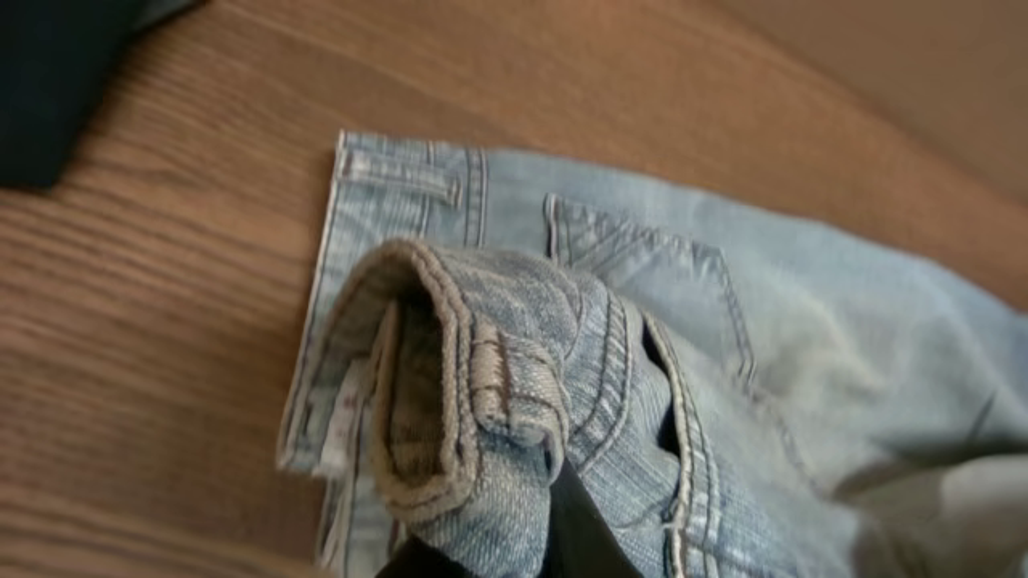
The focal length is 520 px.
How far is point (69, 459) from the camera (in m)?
0.177
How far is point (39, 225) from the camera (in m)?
0.190
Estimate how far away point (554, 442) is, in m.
0.080
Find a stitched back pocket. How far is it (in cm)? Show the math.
Location: (665, 270)
Edge pixels: (548, 197), (744, 324)
Apparent size = √((744 - 548)² + (324 - 197)²) = 234 px
True size ≈ 12.8 cm
Distance from the camera = focal length × true size / apparent size = 520 × 12.8 / 234 = 28.4 cm
